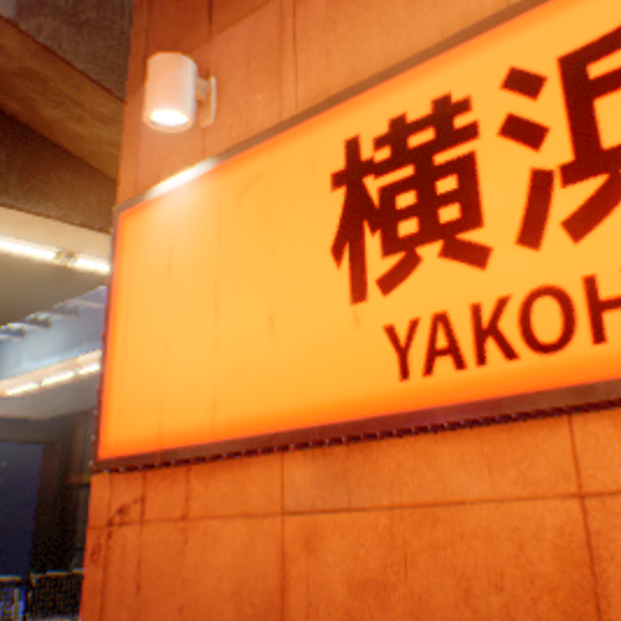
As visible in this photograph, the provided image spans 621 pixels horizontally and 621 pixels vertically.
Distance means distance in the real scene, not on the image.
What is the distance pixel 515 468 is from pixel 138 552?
2.46 m

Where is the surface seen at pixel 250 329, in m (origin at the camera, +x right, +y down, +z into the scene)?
(-0.28, 0.07, 3.81)

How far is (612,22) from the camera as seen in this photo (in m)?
2.60

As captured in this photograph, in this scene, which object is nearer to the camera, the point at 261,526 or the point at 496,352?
the point at 496,352

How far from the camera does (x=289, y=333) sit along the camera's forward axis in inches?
142

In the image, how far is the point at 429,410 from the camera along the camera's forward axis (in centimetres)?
295

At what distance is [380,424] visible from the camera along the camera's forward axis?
3.12 meters

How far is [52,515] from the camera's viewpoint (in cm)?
3176

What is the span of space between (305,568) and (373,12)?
2.78 meters

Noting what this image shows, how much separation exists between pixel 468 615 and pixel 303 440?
97cm

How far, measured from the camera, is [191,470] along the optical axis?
426 centimetres

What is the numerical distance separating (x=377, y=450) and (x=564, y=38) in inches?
74.9

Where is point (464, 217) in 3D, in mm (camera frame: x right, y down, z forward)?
(634, -390, 2963)

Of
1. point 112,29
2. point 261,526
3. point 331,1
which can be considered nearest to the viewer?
point 261,526

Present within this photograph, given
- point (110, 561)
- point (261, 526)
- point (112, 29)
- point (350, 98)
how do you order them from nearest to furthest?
point (350, 98), point (261, 526), point (110, 561), point (112, 29)

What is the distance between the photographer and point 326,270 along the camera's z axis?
348cm

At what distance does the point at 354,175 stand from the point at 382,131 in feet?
0.81

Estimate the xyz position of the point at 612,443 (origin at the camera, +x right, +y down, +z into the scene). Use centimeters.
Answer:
(106, 45, 261)

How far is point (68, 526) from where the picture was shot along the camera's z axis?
3152 cm

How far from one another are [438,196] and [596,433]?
111 centimetres

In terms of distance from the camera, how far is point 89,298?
22.6 metres

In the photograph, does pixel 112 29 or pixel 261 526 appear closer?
pixel 261 526

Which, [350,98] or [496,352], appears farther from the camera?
[350,98]
